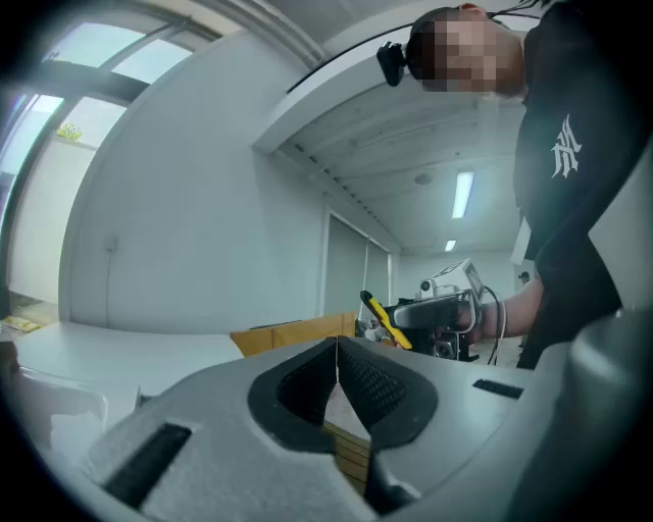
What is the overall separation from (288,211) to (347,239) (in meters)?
1.421

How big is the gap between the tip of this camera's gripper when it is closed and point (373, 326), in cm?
312.1

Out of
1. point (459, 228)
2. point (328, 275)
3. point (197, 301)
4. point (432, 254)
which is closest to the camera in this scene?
point (197, 301)

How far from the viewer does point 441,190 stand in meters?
1.868

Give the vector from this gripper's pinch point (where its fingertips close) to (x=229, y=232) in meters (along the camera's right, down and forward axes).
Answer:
(-0.792, -0.272, 0.956)

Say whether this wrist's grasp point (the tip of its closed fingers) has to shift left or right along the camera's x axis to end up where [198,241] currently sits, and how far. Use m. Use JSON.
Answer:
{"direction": "left", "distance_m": 0.933}

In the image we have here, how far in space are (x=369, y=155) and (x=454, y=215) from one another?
5.318ft

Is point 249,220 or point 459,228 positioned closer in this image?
point 249,220

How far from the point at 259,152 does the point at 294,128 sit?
427mm

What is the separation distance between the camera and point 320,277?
1.877m

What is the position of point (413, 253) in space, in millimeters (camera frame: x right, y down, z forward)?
(2500, -225, 4236)

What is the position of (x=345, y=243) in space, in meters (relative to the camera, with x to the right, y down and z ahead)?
(0.277, -0.313, 2.673)

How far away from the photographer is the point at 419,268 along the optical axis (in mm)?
4321

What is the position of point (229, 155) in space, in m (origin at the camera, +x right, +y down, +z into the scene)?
(-0.846, -0.891, 1.007)

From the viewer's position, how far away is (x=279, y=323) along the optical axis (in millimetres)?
1386

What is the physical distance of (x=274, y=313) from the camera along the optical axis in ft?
4.513

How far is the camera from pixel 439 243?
12.290ft

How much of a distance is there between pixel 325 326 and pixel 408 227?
9.076ft

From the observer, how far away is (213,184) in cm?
94.6

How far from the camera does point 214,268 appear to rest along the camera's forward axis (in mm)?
979

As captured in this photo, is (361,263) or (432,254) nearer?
(361,263)

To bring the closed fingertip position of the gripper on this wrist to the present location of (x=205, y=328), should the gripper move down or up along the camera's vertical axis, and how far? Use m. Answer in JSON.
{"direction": "down", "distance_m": 0.442}

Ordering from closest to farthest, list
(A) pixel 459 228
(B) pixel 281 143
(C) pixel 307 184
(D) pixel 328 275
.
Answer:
(B) pixel 281 143 < (C) pixel 307 184 < (D) pixel 328 275 < (A) pixel 459 228

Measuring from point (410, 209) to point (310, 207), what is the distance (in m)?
1.856

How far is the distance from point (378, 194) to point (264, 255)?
6.251 ft

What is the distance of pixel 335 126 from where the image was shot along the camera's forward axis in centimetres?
121.9
